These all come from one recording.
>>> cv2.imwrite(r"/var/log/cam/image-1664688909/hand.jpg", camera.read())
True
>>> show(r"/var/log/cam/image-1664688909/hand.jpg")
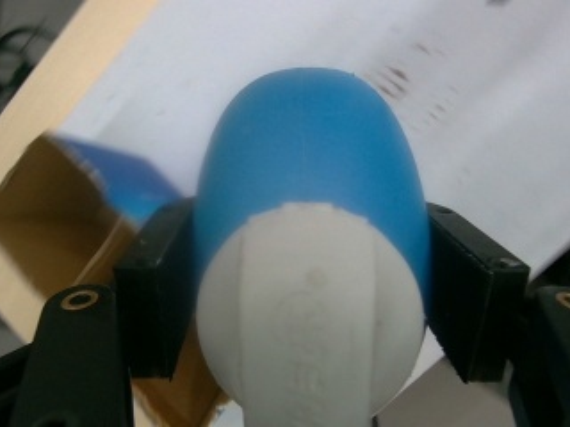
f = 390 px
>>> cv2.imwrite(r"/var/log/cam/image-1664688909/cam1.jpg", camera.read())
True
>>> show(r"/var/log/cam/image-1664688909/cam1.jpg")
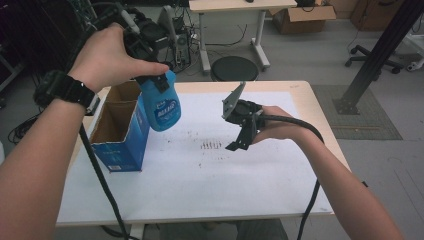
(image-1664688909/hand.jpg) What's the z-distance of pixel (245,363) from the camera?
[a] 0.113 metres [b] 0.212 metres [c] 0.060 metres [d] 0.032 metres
c

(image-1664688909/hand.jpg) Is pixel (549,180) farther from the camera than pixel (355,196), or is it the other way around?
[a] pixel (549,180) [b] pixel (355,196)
a

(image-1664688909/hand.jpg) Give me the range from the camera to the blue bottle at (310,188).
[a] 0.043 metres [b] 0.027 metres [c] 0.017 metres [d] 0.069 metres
d

